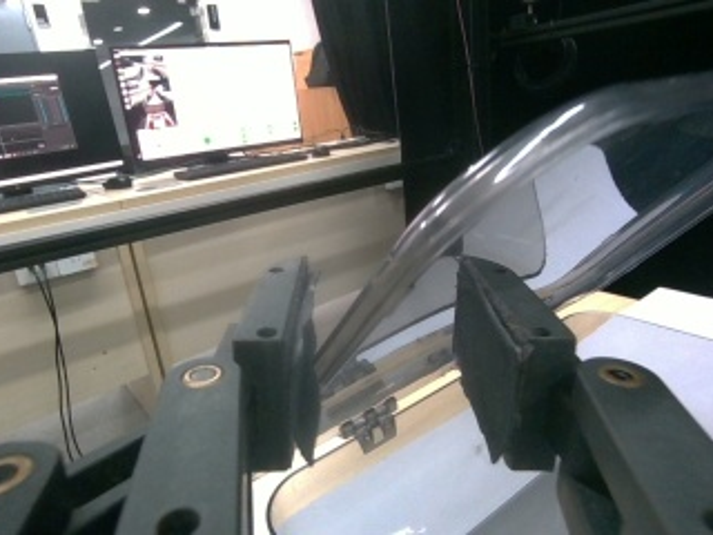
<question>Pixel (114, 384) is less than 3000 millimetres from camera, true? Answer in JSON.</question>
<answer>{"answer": true}</answer>
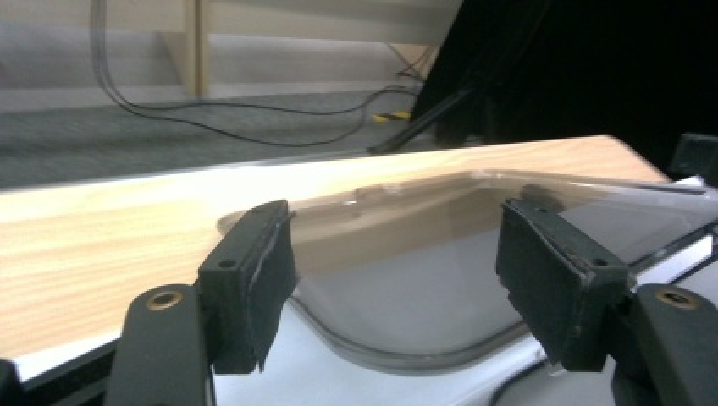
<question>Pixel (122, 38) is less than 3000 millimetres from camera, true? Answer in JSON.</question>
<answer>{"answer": true}</answer>
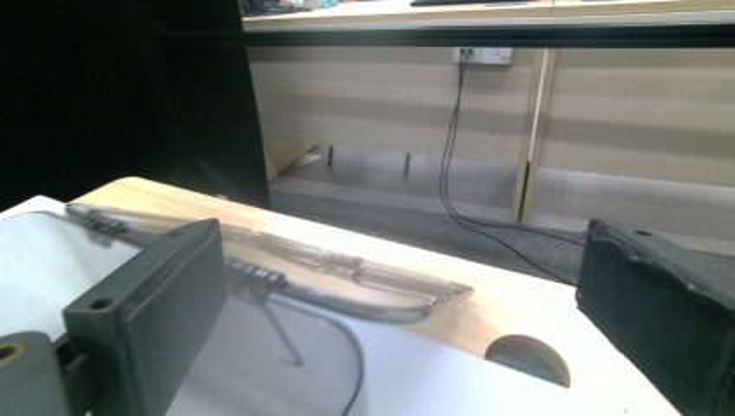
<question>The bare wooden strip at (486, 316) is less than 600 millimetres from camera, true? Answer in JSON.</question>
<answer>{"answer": true}</answer>
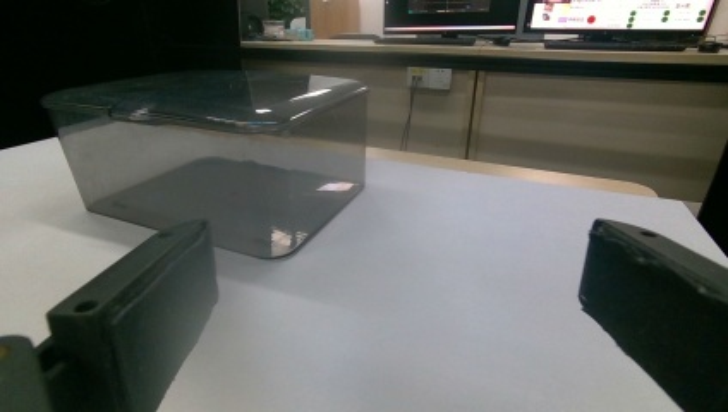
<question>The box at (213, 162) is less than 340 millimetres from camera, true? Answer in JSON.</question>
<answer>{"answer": true}</answer>
